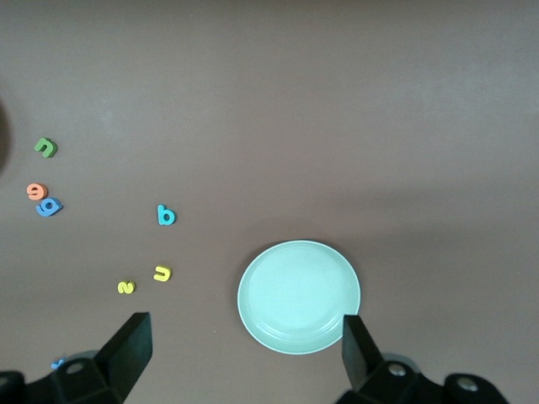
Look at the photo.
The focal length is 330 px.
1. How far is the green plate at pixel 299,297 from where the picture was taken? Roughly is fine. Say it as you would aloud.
Fifty-five centimetres.
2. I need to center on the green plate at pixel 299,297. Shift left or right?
Right.
